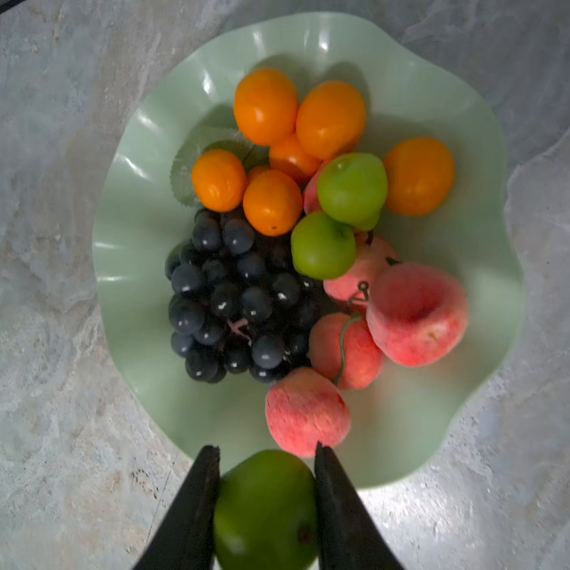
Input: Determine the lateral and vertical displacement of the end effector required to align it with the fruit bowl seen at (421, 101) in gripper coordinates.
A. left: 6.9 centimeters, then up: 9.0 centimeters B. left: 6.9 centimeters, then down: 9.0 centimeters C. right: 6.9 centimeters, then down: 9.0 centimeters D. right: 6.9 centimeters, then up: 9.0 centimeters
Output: D.
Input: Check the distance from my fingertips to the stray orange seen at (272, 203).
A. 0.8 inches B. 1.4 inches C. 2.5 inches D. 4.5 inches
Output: D.
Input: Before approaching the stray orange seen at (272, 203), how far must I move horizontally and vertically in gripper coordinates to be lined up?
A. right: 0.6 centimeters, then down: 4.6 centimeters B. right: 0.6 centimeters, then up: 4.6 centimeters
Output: B.
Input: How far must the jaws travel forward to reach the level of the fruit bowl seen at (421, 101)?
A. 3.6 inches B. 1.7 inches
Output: A.
